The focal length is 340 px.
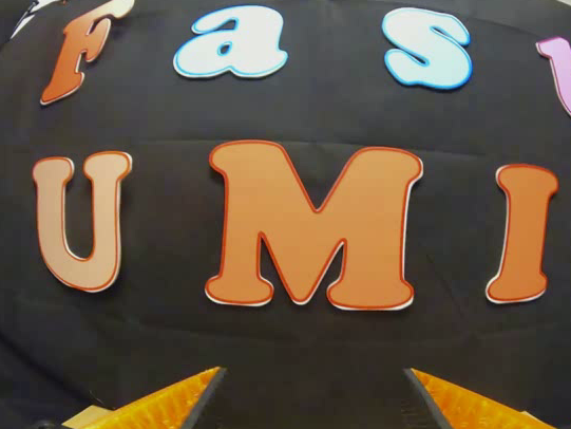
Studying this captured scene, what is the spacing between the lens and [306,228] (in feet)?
1.694

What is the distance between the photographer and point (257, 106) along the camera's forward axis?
1.793 ft

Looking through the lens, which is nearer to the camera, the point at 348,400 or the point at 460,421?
the point at 460,421

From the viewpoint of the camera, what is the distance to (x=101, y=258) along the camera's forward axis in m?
0.542

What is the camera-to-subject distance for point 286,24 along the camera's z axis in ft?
1.854

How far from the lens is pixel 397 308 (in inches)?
20.03

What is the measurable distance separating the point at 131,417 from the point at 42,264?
0.677 meters

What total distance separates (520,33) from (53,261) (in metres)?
1.180

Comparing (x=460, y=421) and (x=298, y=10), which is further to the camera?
(x=298, y=10)

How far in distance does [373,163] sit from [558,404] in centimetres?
80.5

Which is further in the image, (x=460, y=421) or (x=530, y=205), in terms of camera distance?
(x=530, y=205)

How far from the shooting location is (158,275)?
54.3 centimetres

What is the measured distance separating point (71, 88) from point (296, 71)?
1.608ft

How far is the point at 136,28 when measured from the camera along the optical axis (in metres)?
0.577

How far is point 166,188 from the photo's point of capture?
546mm

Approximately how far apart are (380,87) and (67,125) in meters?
0.633

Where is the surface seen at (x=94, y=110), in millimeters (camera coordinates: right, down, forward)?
(-390, -238, 567)

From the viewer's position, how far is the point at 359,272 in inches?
20.17

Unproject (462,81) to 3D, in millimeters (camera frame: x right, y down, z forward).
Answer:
(338, -299, 538)

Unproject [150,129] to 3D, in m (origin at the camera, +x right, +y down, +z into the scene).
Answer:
(-0.246, -0.174, 0.554)

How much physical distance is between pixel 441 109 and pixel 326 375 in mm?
593
